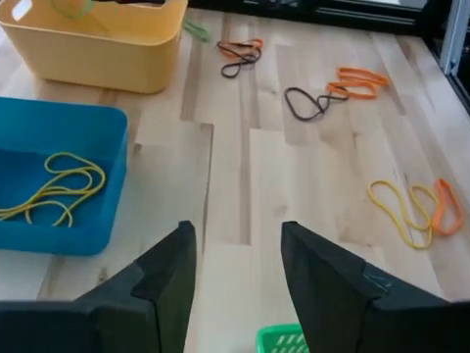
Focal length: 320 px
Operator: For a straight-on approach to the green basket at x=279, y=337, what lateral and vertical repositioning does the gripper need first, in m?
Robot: Right by 0.035 metres / down by 0.114 metres.
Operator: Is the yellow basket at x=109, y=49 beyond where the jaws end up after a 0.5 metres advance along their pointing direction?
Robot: No.
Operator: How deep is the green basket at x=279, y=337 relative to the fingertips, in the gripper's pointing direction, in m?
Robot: 0.064 metres.
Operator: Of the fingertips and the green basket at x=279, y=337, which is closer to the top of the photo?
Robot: The fingertips.
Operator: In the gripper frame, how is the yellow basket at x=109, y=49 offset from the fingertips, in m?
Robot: Left by 0.123 metres / up by 0.071 metres / forward by 0.275 metres.
